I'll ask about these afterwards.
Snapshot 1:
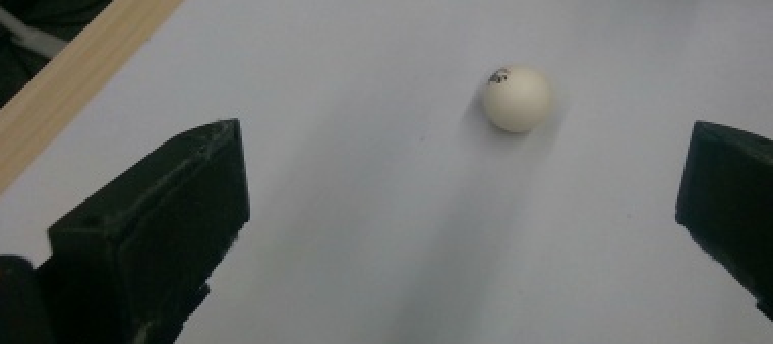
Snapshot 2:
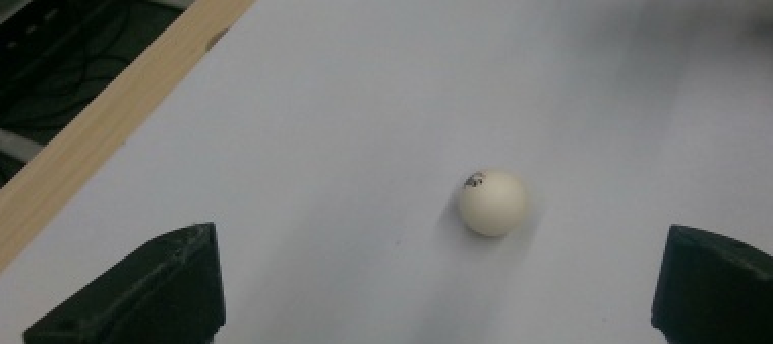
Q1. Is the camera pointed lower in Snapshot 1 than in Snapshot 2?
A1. yes

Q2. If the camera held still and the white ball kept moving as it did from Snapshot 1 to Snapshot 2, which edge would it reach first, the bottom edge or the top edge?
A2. the bottom edge

